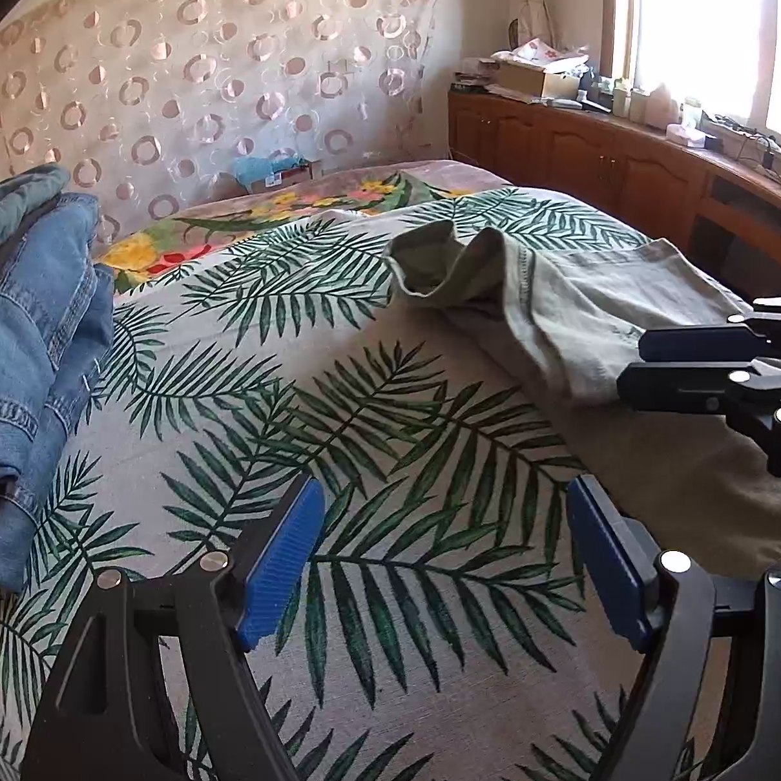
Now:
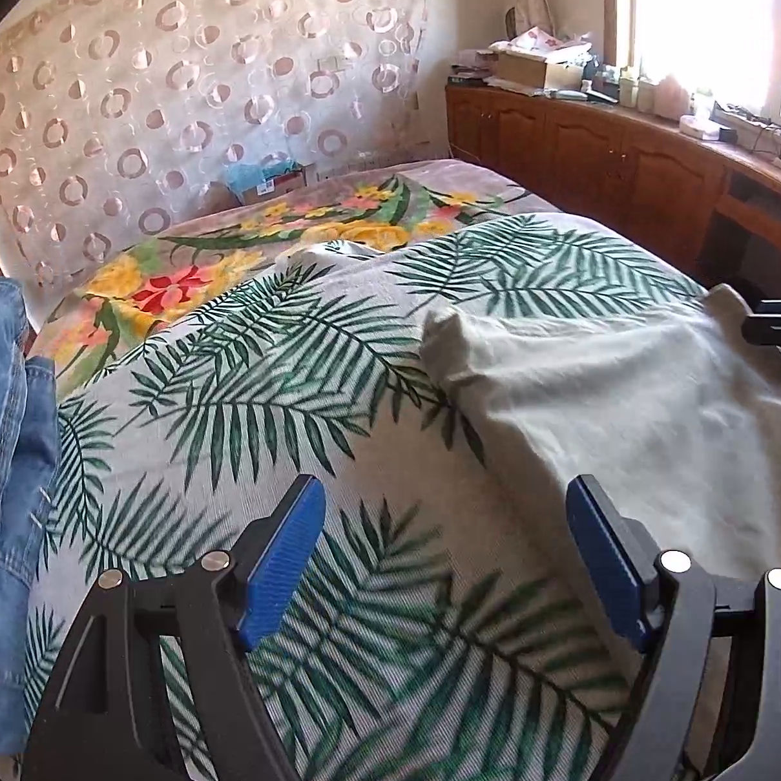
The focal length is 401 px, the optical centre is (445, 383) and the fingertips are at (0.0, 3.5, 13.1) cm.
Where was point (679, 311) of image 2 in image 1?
[630, 253]
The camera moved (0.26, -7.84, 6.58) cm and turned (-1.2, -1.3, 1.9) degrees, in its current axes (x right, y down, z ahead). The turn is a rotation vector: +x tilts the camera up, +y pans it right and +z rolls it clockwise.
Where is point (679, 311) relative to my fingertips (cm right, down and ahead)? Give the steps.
Match in image 1: (630, 253)
Lens distortion: too large to triangulate
Depth by eye ≈ 23.2 cm
Right of the camera ≈ 15.6 cm
Down from the camera ≈ -4.9 cm
From the fingertips = (right, down, depth) - fingertips = (15.6, -4.9, 23.2) - (0.0, 3.5, 13.1) = (15.6, -8.4, 10.1) cm
Between the fingers? no
